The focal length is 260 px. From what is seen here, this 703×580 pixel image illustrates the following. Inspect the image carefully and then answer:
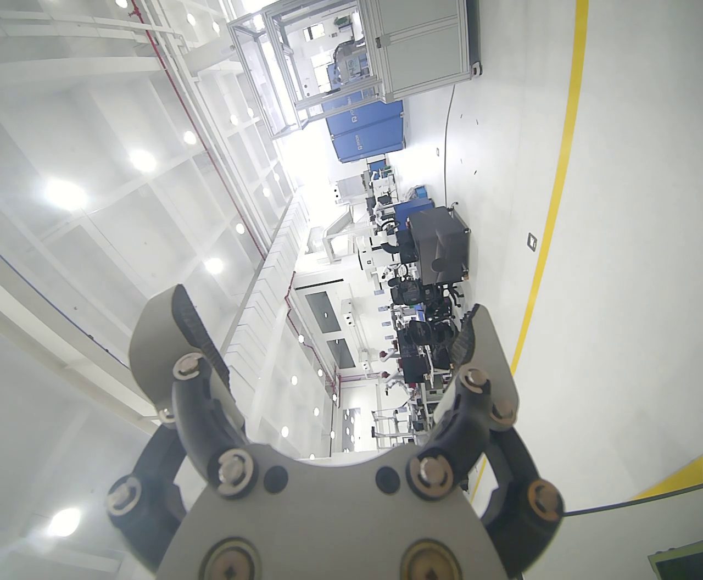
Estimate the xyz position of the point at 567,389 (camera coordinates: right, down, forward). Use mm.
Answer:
(1266, 529, 1375)

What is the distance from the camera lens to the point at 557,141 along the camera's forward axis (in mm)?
1231

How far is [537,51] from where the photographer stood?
1193 millimetres

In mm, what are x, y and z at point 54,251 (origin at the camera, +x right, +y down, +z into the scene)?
(-3155, -459, 2711)

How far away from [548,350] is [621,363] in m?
0.663

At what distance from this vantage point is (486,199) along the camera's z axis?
2.280 meters

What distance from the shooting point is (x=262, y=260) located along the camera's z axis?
246.69 inches

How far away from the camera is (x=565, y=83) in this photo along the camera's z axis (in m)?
1.069

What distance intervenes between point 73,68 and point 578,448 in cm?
585.5

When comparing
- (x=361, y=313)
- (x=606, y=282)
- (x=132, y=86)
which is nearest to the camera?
(x=606, y=282)

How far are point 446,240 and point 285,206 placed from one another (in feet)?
18.707

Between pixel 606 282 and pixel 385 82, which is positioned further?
pixel 385 82

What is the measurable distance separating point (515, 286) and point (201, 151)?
5.806m

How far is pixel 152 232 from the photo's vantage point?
157.97 inches

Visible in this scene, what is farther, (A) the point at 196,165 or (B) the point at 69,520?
(A) the point at 196,165

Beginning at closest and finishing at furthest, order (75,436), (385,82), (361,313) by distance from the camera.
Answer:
(385,82) < (75,436) < (361,313)

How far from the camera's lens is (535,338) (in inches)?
68.49

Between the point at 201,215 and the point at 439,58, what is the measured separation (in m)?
4.692

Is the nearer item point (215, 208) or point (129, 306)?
point (129, 306)

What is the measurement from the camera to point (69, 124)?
302.5 centimetres

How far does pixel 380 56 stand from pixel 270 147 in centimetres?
633.4

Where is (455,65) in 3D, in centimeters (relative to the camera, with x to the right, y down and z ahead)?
(85.4, -165.5, 181.1)

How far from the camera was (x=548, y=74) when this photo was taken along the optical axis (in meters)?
1.159
